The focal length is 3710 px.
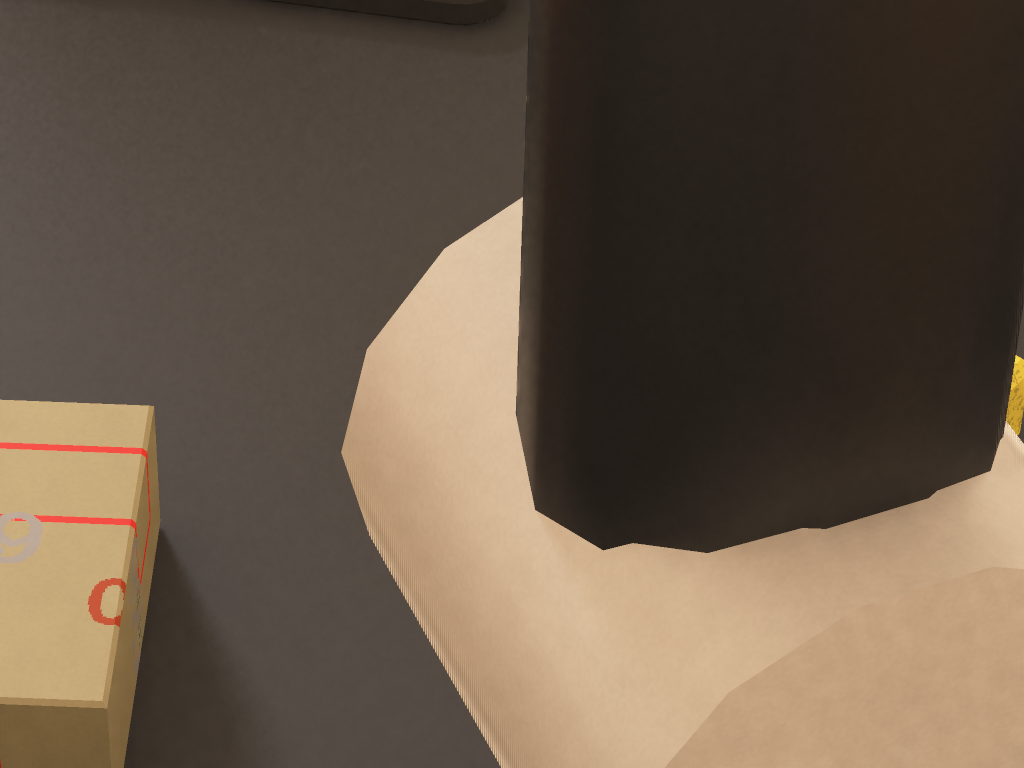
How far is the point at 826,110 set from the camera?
0.384 metres

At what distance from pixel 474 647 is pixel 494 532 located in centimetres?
1.6

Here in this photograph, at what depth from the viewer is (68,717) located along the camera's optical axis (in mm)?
591

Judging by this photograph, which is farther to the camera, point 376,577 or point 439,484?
point 376,577

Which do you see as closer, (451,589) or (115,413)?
(451,589)

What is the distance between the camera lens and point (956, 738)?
438 millimetres

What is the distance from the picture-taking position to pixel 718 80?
1.258ft

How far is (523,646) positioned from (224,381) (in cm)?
25.6

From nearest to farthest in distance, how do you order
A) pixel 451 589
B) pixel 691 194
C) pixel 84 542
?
pixel 691 194
pixel 451 589
pixel 84 542

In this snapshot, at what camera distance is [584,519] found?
43.6cm

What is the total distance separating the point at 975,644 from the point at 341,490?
257mm

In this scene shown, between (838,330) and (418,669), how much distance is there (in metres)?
0.245

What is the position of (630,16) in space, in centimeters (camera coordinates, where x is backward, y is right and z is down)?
(-38.4, 1.2, -3.8)

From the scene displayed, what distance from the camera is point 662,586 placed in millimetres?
427

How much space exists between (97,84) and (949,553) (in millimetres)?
371

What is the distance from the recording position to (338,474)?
67.3 centimetres

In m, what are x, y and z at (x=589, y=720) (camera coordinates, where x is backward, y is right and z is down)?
(-0.429, 0.009, 0.039)

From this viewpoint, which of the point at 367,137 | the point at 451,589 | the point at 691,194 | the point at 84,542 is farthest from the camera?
the point at 367,137

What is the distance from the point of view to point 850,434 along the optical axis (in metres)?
0.415

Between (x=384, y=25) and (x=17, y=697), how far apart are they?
23.0 cm

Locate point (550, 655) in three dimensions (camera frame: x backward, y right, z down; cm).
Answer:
(-43.7, 0.5, 3.2)

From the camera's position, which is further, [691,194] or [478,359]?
[478,359]

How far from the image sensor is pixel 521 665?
0.444 metres
